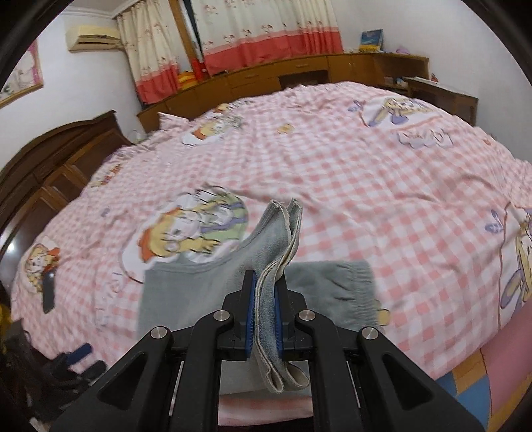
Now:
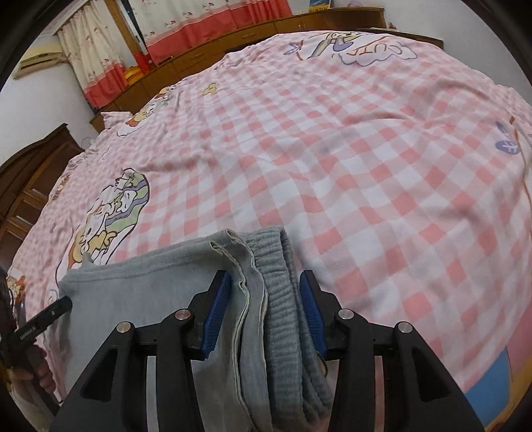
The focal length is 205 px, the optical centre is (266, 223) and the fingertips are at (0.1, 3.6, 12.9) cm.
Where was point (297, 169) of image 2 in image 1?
[368, 228]
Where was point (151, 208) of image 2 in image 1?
[252, 229]
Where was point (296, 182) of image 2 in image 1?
[371, 237]
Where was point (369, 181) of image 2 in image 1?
[406, 242]
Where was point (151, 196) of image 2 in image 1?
[250, 219]
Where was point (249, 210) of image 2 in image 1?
[343, 249]
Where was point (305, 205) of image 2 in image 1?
[376, 251]
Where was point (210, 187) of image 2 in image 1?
[310, 226]
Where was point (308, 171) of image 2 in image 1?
[375, 230]
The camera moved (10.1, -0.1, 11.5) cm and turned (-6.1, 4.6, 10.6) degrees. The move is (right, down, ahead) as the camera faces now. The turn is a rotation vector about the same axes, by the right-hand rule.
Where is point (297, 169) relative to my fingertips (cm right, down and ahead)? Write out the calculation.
Same point in image 1: (368, 228)
Lens distortion: too large to triangulate
Depth ≈ 17.3 cm
Right of the camera ≈ 2.7 cm
Down from the camera ≈ -4.7 cm
From the fingertips = (right, down, depth) − fingertips = (2.7, -4.7, 17.3) − (0.1, 3.6, 12.9) = (2.6, -8.3, 4.4) cm
Between the fingers? no
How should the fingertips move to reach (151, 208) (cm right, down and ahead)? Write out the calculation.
Same point in image 1: (252, 229)
Lens distortion: too large to triangulate
Depth ≈ 24.0 cm
Right of the camera ≈ -15.2 cm
Down from the camera ≈ -1.9 cm
From the fingertips = (right, down, depth) − fingertips = (-15.2, -1.9, 24.0) − (0.1, 3.6, 12.9) = (-15.3, -5.5, 11.1) cm
Between the fingers? no
